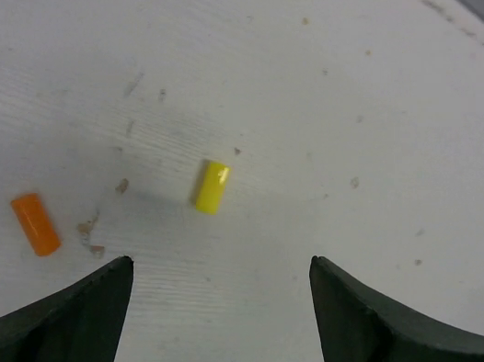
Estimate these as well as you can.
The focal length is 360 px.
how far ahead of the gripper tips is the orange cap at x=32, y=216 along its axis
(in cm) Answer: Something like 3.2 centimeters.
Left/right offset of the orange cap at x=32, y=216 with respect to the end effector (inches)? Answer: Maybe 3.8 inches to the left.
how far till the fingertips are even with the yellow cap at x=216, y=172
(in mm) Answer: About 75 millimeters, forward only.
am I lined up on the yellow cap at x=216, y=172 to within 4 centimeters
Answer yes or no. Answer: yes
